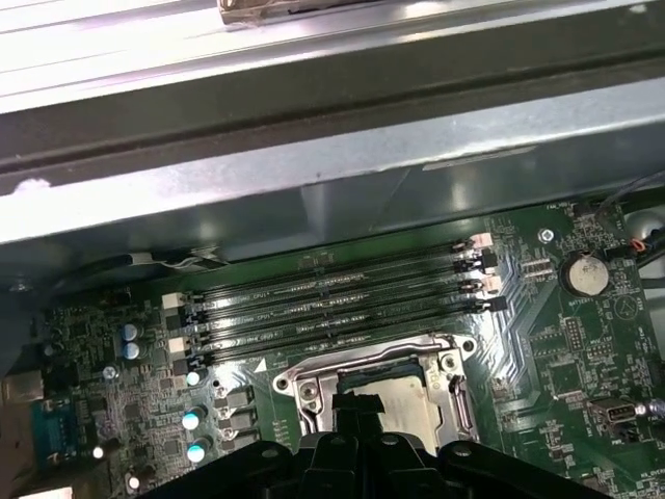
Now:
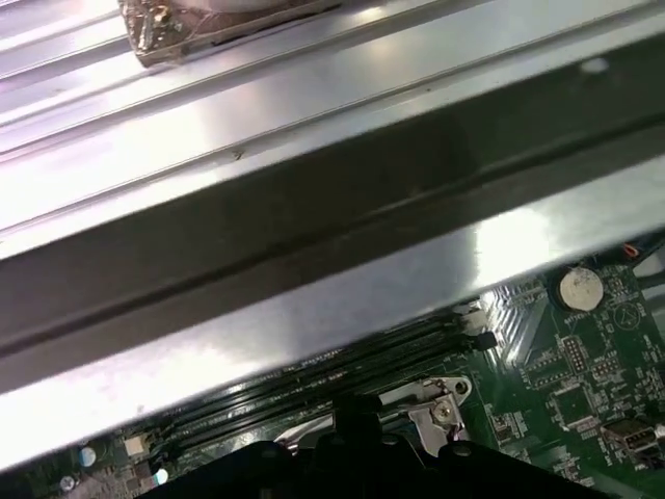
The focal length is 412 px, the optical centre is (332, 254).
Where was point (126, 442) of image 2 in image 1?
[169, 341]
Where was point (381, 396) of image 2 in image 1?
[396, 341]
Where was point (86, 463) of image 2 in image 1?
[129, 356]
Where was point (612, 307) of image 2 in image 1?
[614, 297]
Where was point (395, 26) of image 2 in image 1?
[455, 20]
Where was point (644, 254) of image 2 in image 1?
[651, 256]
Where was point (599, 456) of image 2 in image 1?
[581, 427]
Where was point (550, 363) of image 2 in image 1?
[550, 337]
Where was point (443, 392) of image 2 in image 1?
[451, 346]
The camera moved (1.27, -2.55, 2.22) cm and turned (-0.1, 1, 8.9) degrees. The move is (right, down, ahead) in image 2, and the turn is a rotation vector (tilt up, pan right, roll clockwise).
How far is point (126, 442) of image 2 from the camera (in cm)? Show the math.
Match in image 1: (169, 341)
Lens distortion: small
With the camera's turn undone = (169, 341) rotated by (0.1, -1, -8.9) degrees = (176, 366)
Disparity in y = 366 − 442 = -76 px
Pixels from centre = 366 − 254 = 112 px
Depth = (focal length × move down − pixels from centre × move ahead) / disparity = (412 × (-2.55) − 112 × 2.22) / (-76) = (-1050.6 − 248.64) / (-76) = -1299.24 / (-76) = 17.1 cm
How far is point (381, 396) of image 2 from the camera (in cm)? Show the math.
Match in image 1: (396, 341)
Lens distortion: small
With the camera's turn undone = (396, 341) rotated by (0.1, -1, -8.9) degrees = (401, 330)
Disparity in y = 330 − 396 = -66 px
Pixels from centre = 330 − 254 = 76 px
Depth = (focal length × move down − pixels from centre × move ahead) / disparity = (412 × (-2.55) − 76 × 2.22) / (-66) = (-1050.6 − 168.72) / (-66) = -1219.32 / (-66) = 18.5 cm
